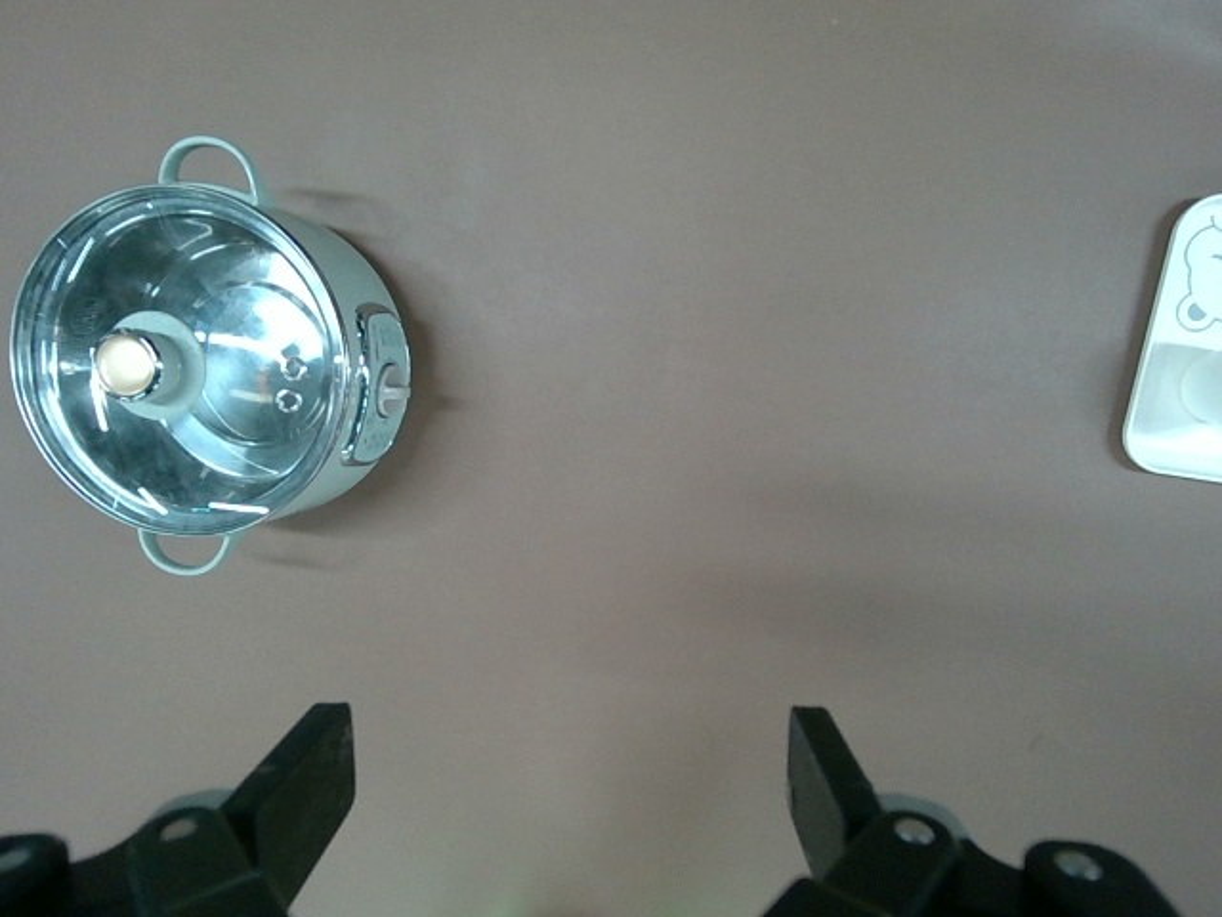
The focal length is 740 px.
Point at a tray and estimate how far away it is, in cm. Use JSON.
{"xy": [1177, 363], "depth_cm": 59.1}
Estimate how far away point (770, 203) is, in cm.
60.1
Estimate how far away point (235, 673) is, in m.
0.68
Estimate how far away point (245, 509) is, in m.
0.53
